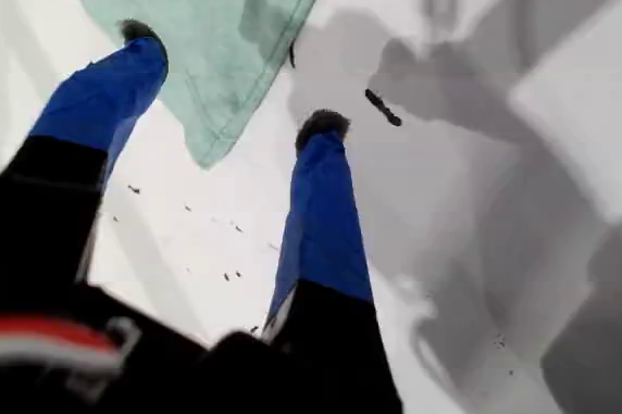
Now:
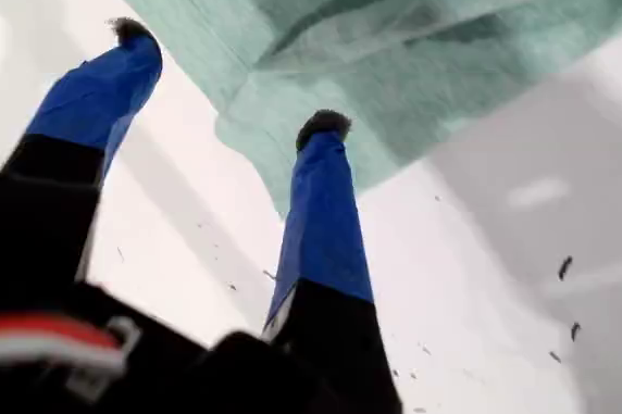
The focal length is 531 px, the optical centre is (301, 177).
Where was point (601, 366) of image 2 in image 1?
[393, 228]
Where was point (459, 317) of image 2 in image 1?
[264, 206]
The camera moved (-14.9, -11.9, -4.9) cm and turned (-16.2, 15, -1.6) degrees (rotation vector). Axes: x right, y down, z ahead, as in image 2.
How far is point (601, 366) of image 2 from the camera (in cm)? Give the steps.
In image 1: (393, 228)
Lens distortion: small
With the camera's turn undone = (393, 228) rotated by (16.2, -15, 1.6) degrees = (253, 77)
Parallax in x = 253 − 601 = -348 px
Pixels from centre = 253 − 301 = -48 px
Depth = (focal length × move right − pixels from centre × move ahead) ÷ parallax = (531 × (-14.9) − (-48) × (-4.9)) ÷ (-348) = (-7911.9 − 235.2) ÷ (-348) = -8147.1 ÷ (-348) = 23.4 cm
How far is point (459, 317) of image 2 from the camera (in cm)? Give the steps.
In image 1: (264, 206)
Lens distortion: small
With the camera's turn undone = (264, 206) rotated by (16.2, -15, 1.6) degrees = (116, 47)
Parallax in x = 116 − 459 = -343 px
Pixels from centre = 116 − 301 = -185 px
Depth = (focal length × move right − pixels from centre × move ahead) ÷ parallax = (531 × (-14.9) − (-185) × (-4.9)) ÷ (-343) = (-7911.9 − 906.5) ÷ (-343) = -8818.4 ÷ (-343) = 25.7 cm
